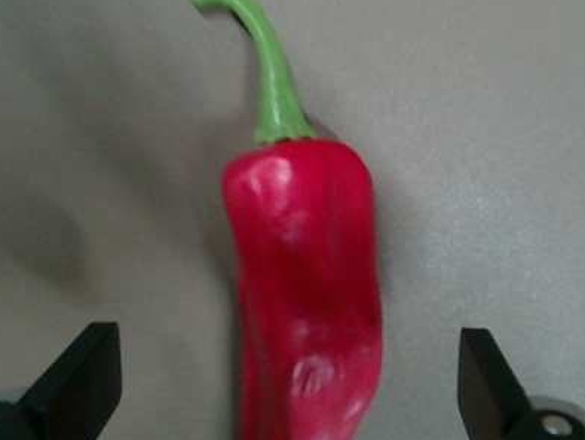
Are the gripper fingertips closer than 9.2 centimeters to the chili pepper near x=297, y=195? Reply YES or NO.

YES.

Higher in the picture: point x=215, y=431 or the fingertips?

The fingertips.

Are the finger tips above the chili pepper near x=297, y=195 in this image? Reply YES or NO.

NO.

